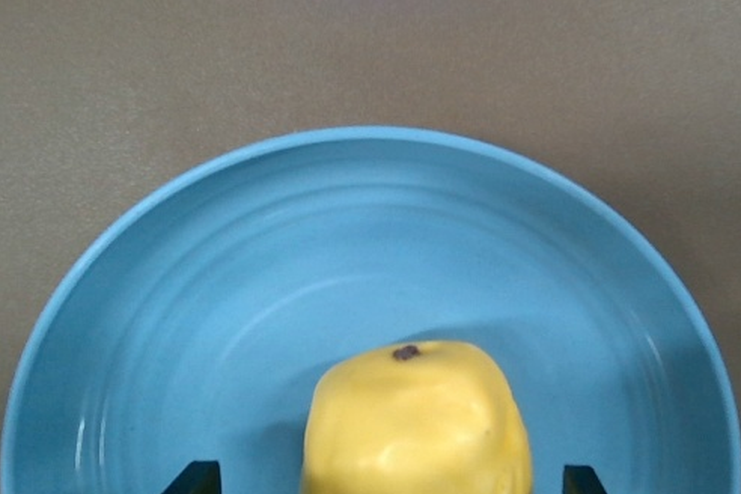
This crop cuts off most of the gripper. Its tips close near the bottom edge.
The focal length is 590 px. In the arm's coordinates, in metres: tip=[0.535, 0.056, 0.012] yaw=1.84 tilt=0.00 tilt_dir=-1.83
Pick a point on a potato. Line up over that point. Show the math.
Potato: pixel (416, 482)
Where the gripper would land: (397, 478)
Gap right in the picture ≈ 0.006 m
Gap up in the picture ≈ 0.013 m
Picture right, in the arm's axes = (cos(yaw), sin(yaw)) = (cos(1.84), sin(1.84)) = (-0.266, 0.964)
Picture up, in the arm's axes = (-sin(yaw), cos(yaw)) = (-0.964, -0.266)
Move = gap right * picture right + gap up * picture up = 0.006 * (-0.266, 0.964) + 0.013 * (-0.964, -0.266) = (-0.014, 0.002) m
Goal = tip + move = (0.535, 0.056) + (-0.014, 0.002) = (0.521, 0.058) m
Distance to move = sqrt((-0.014)^2 + 0.002^2) = 0.014 m
Lined up before the move (within 0.02 m)? 0.014 < 0.02, so yes
